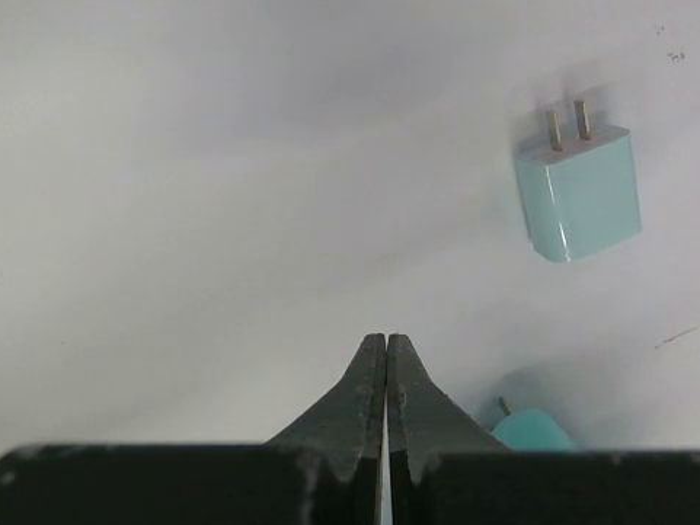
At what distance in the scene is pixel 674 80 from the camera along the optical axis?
224mm

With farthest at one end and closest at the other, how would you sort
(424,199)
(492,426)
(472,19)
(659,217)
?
(492,426)
(659,217)
(424,199)
(472,19)

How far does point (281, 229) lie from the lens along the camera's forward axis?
0.21 m

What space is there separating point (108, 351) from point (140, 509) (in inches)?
8.02

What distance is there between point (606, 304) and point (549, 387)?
48mm

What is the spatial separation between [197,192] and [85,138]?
0.126ft

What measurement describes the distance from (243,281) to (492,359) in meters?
0.12

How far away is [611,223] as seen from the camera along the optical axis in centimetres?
21.3

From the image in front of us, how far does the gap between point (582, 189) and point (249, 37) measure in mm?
129

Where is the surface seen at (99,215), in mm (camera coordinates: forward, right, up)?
(202, -85, 16)

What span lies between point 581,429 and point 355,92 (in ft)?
0.67

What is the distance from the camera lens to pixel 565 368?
0.27 meters

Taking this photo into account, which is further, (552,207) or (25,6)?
(552,207)

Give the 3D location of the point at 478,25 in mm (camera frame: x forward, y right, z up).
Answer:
(203, 46, 85)

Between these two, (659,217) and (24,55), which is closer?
(24,55)

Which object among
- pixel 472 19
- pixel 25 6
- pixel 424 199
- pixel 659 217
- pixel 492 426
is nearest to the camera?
pixel 25 6

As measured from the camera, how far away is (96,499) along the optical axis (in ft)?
0.11

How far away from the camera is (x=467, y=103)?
0.21 metres

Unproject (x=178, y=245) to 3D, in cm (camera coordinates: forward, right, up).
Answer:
(21.0, -6.1, 0.6)

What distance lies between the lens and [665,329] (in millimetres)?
270

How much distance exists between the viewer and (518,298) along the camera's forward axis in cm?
24.7

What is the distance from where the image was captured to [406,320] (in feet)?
0.79
